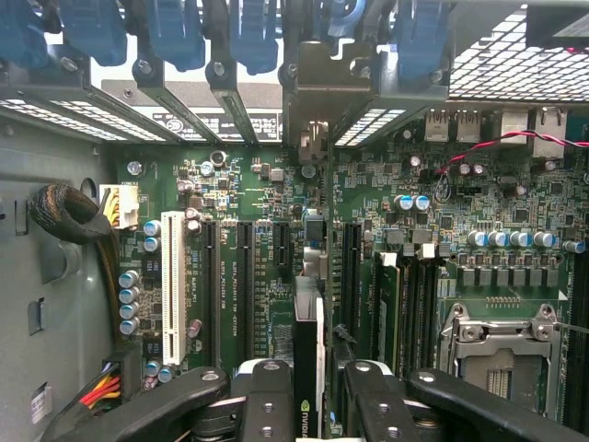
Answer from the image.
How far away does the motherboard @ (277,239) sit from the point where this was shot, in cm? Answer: approx. 21.0cm
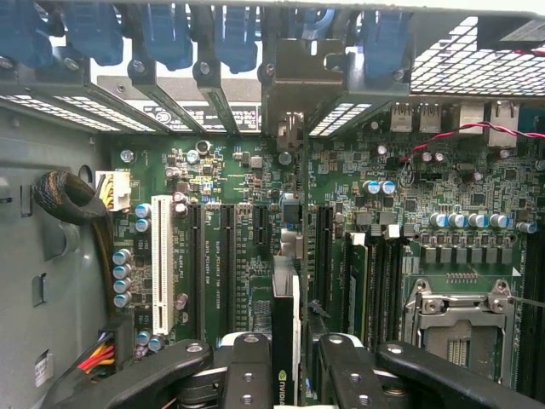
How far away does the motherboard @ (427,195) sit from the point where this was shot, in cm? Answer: approx. 21.9cm
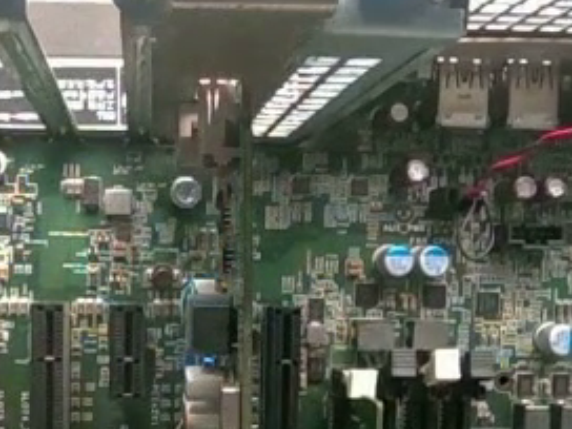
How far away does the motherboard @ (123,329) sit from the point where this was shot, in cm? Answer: approx. 21.2cm
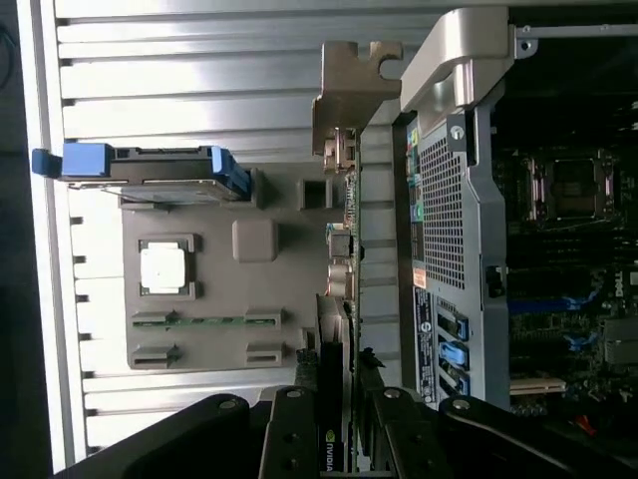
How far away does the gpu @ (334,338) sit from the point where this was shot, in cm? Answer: approx. 14.1cm
